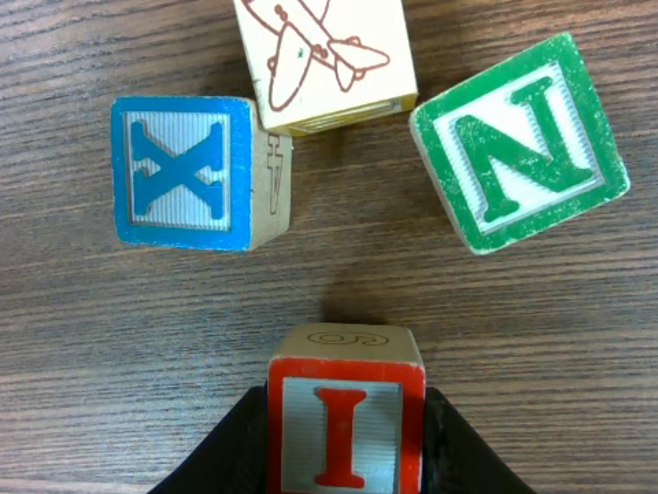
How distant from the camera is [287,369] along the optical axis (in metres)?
0.084

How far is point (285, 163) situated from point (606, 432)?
0.353ft

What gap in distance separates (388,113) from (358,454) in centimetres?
7.3

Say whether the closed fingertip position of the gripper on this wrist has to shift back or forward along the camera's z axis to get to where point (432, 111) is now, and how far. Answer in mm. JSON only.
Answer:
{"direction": "back", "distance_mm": 17}

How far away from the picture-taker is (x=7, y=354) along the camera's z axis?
5.59 inches

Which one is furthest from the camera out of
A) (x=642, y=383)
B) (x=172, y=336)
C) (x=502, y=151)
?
(x=172, y=336)

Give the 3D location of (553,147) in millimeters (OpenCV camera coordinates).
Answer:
(39, -17, 75)

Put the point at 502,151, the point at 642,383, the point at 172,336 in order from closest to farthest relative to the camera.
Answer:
the point at 502,151 < the point at 642,383 < the point at 172,336

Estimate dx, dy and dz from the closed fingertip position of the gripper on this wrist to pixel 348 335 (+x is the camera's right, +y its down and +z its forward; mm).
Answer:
(1, -14, 9)

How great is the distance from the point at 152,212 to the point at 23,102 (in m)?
0.068

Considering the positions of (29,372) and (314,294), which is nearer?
(314,294)

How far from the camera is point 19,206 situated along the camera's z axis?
5.18 inches

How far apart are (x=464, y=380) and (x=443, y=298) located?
0.023 m

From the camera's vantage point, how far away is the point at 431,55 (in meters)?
0.104

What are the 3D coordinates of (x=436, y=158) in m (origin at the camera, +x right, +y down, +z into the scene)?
(0.019, -0.016, 0.079)

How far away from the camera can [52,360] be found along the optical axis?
0.139 m

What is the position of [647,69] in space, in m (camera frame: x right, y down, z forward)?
(0.072, -0.040, 0.096)

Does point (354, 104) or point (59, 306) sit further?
point (59, 306)

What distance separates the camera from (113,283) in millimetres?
130

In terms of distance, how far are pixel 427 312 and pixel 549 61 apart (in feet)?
0.214

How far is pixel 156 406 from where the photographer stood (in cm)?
13.6

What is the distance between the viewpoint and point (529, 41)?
0.326 feet

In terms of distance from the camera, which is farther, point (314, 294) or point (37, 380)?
point (37, 380)

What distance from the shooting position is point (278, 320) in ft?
0.404

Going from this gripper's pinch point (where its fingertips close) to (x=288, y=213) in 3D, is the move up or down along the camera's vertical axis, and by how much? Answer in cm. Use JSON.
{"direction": "up", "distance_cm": 4.3}

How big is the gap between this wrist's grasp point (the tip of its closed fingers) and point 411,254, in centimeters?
4.2
